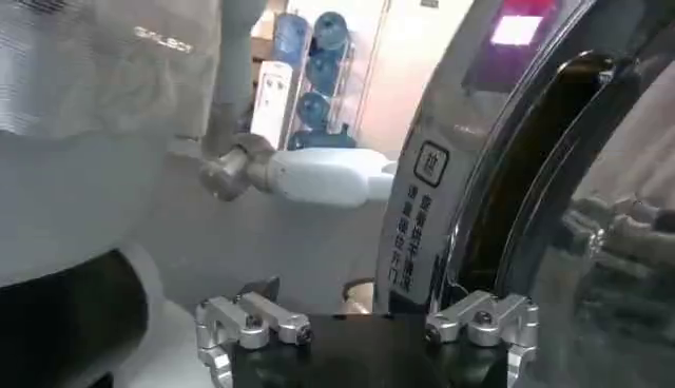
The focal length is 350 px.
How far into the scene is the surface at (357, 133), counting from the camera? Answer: About 3.57 metres
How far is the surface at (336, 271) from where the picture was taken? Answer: About 1.34 metres
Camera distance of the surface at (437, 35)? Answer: About 3.23 metres
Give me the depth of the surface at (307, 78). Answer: About 3.15 metres
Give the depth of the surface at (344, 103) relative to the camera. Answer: About 3.51 metres
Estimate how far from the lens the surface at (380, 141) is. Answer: About 3.55 metres
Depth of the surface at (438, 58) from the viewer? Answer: About 3.26 metres
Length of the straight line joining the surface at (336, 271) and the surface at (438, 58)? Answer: About 2.69 metres
